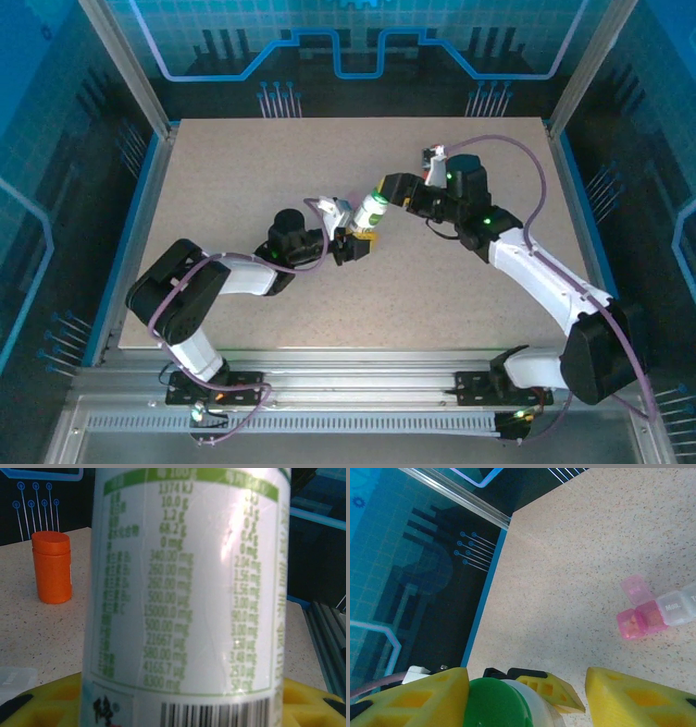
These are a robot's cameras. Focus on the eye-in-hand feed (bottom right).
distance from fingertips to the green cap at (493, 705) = 1.8 centimeters
